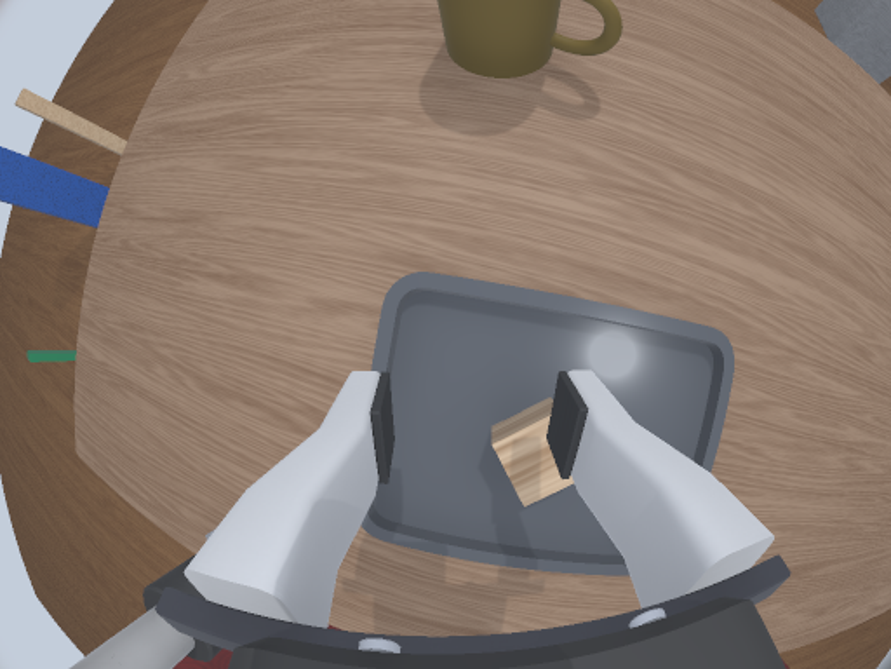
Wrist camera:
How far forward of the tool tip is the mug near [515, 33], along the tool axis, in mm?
109 mm
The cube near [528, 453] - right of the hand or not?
yes
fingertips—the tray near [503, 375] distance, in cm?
7.8 cm
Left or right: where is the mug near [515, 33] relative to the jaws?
right
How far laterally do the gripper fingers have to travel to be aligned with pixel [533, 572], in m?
0.043 m to the right
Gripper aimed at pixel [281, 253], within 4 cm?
no
